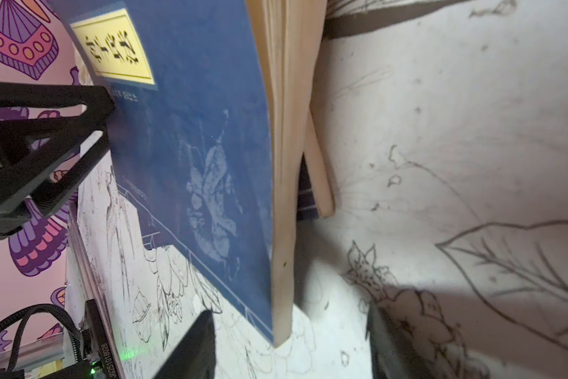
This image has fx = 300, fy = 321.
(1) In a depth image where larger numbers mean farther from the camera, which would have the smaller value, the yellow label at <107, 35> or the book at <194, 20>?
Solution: the book
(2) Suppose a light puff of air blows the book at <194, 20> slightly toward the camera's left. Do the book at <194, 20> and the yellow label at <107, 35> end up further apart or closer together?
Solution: closer together
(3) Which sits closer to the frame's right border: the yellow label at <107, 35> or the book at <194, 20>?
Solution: the book
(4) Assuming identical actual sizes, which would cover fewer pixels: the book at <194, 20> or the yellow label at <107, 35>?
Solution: the yellow label
